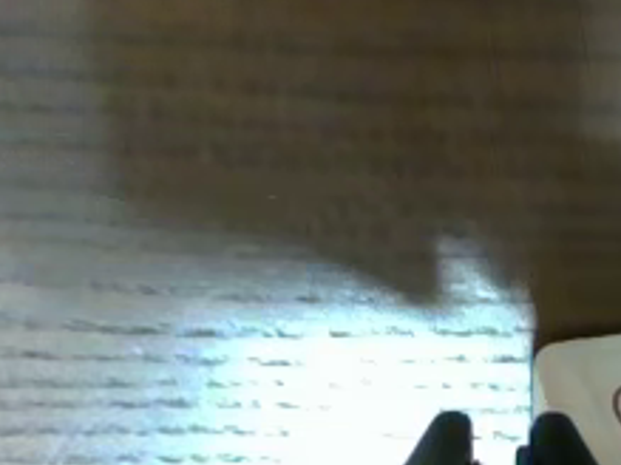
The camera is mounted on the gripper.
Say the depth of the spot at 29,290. Approx. 112 mm.
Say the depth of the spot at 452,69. Approx. 100 mm.
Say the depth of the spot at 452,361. Approx. 114 mm.
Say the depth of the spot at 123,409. Approx. 117 mm.
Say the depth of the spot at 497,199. Approx. 105 mm.
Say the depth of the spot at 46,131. Approx. 105 mm.
